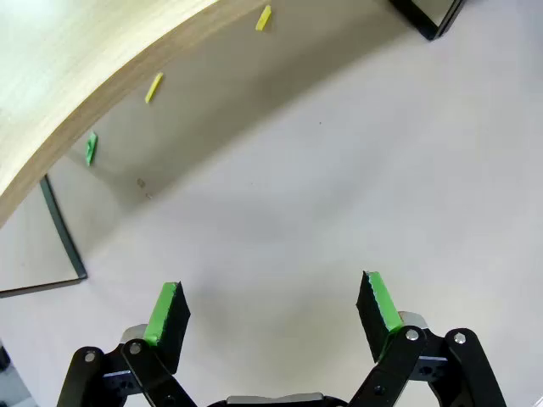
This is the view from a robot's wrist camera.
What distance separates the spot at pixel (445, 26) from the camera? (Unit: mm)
209
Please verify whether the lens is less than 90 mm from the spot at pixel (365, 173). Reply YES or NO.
NO
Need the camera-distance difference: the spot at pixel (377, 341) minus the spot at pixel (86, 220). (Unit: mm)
-143
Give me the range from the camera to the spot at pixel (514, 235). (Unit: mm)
211
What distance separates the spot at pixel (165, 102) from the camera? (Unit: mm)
251
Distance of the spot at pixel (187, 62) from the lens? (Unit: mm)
251
